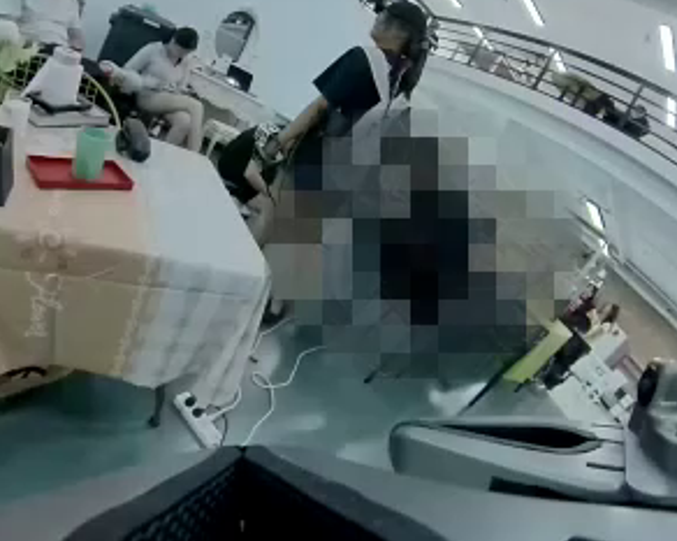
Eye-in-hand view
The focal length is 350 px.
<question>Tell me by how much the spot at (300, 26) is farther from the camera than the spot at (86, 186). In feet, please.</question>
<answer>by 10.0 feet</answer>
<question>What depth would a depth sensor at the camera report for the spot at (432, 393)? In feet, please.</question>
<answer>The spot at (432, 393) sits about 6.6 feet away.</answer>
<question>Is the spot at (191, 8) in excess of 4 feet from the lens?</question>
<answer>Yes</answer>
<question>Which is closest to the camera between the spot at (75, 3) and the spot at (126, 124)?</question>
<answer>The spot at (126, 124) sits closer.</answer>
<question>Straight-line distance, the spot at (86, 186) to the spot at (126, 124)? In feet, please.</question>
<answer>Close to 1.2 feet.</answer>
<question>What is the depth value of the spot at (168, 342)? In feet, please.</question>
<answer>It's 1.9 feet away.</answer>
